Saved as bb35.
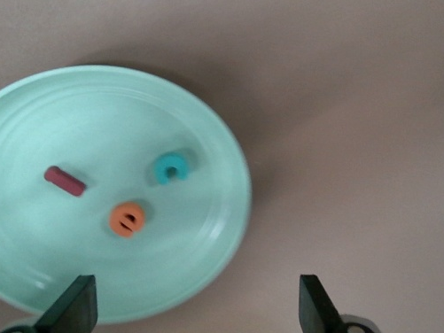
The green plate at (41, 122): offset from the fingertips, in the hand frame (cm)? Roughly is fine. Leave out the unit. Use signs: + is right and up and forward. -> [-10, 8, 6]
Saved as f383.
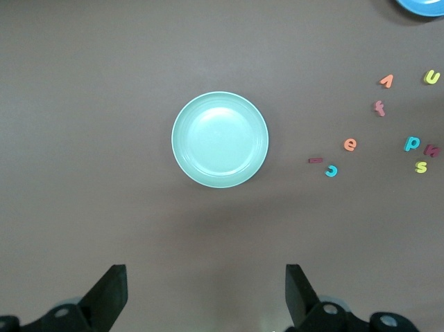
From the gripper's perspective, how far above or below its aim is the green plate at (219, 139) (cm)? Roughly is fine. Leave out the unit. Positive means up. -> 9
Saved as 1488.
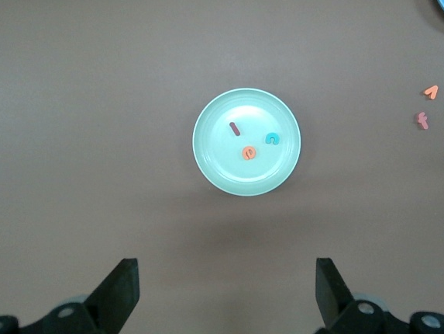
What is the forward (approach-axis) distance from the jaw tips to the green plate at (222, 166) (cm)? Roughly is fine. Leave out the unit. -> 41
